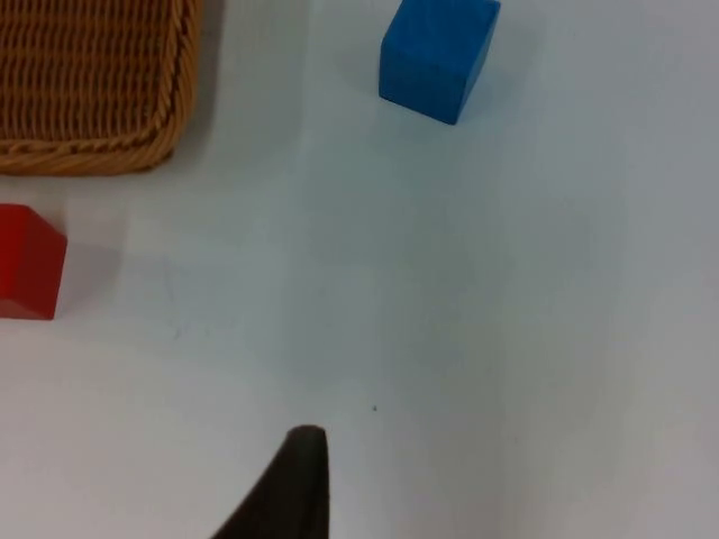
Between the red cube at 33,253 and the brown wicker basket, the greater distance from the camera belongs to the brown wicker basket.
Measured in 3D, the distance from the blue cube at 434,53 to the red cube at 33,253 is 23 centimeters.
